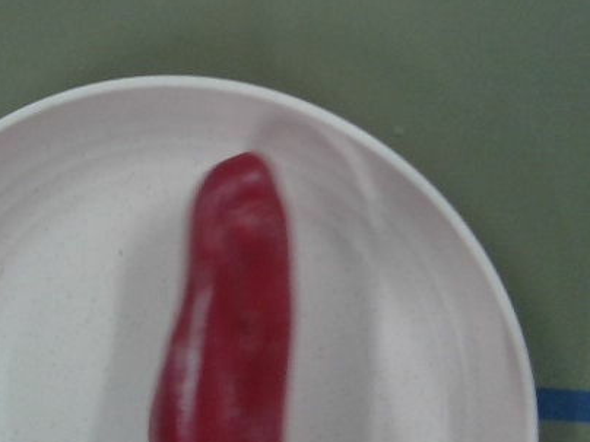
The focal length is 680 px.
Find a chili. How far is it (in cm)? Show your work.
Pixel: (228, 340)
Edges: (175, 325), (290, 326)
Size in pixels = √((290 - 175)² + (326 - 325)²) = 115 px
Physical size ≈ 3.4 cm
Depth = focal length · physical size / size in pixels = 680 · 3.4 / 115 = 20.1 cm
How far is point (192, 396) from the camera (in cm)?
19.8
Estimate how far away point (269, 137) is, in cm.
19.2
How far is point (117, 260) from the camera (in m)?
0.21
